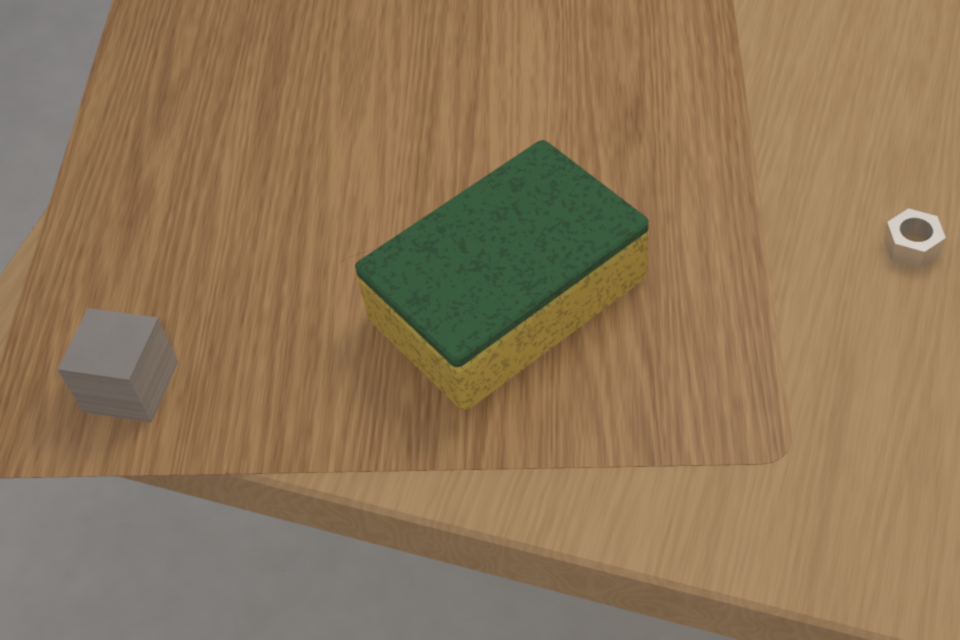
From where this photo was taken, how far away is the sponge located at (504, 271)?
Answer: 0.472m
what is distance between the nut located at (918, 228) and the spot at pixel (675, 592)
Answer: 0.181m
Of the spot at pixel (261, 19) and the spot at pixel (88, 406), is the latter farther from the camera?
Answer: no
distance camera the cube located at (119, 365)
Answer: 0.469m
Which of these is closer to the viewer: the spot at pixel (675, 592) or the nut located at (918, 228)?
Answer: the spot at pixel (675, 592)
i need the depth for the spot at pixel (854, 184)
Answer: 0.529m
camera to the spot at pixel (930, 405) distance pls
Answer: 0.463m
Work out how far the spot at pixel (845, 533) is from the camera's viewpoint.
Answer: 0.435m
